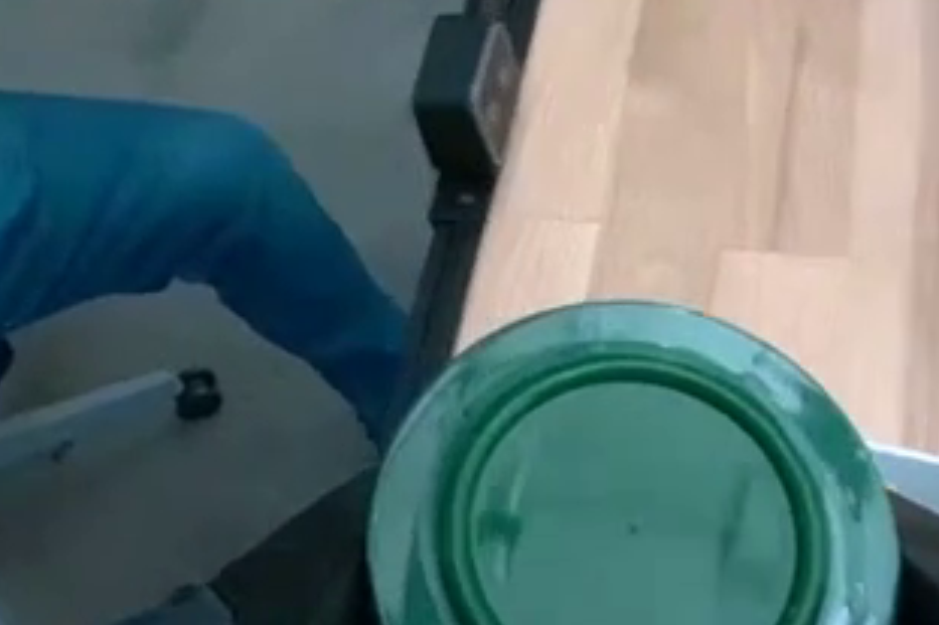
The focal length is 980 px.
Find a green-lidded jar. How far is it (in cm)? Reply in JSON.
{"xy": [635, 554], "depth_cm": 7.6}
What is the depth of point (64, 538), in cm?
116.8
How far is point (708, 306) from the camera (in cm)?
35.9
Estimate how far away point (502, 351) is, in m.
0.086
